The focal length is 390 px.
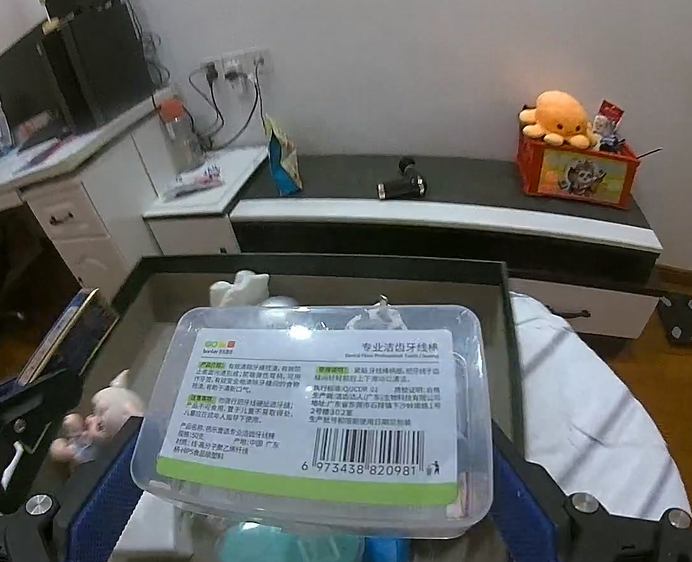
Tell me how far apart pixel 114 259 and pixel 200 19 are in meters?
0.804

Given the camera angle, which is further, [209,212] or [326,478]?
[209,212]

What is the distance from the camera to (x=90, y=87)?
2.800 ft

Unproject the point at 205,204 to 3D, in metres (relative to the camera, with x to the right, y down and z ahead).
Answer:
(-0.386, -0.219, 1.038)

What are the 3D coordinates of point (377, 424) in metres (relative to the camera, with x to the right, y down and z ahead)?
(0.007, 0.031, 0.083)

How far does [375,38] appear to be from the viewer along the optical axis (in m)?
0.962

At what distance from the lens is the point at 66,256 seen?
103.4 cm

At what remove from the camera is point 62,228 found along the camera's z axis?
0.947 metres

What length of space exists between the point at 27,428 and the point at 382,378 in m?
0.136

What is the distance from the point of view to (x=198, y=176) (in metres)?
1.096

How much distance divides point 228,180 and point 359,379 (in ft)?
3.726

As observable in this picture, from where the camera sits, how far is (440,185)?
3.350ft

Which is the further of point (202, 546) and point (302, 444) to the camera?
point (202, 546)

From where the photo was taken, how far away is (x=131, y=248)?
3.437 feet

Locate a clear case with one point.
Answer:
(322,413)

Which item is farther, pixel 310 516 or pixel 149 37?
pixel 149 37

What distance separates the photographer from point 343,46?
994 millimetres

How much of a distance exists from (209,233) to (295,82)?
53.3 cm
